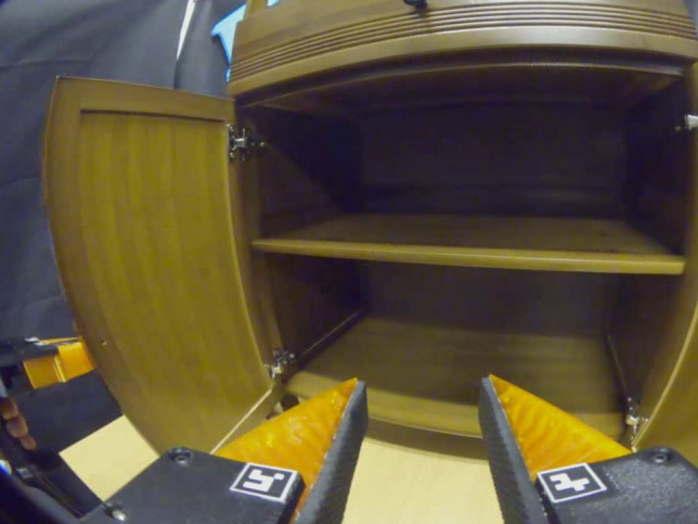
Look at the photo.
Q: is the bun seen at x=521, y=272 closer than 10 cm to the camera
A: I'd need a view that shows the bun, and this one doesn't.
Q: Give the pixel coordinates of the brown shoe cabinet.
A: x=474, y=12
Q: Tell me the distance from the viewpoint to the surface at x=324, y=186. Give it in centimeters.
A: The depth is 62.5 cm.
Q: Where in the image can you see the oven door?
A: I can't find the oven door in this picture.
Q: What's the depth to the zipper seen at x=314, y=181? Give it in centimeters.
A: I don't see the zipper anywhere in the frame.
